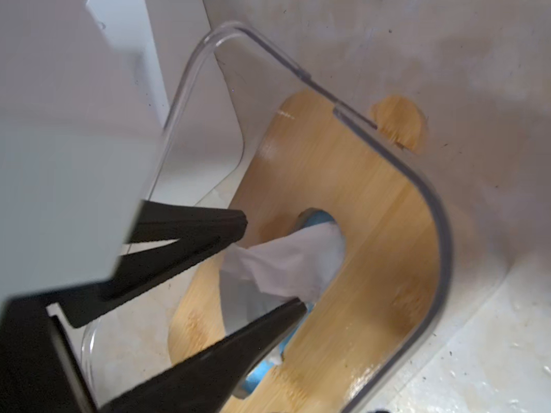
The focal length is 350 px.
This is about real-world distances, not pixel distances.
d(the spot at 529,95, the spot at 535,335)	10.2cm
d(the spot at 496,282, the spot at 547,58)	9.7cm
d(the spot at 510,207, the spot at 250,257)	12.3cm
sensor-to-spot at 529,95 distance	15.0cm
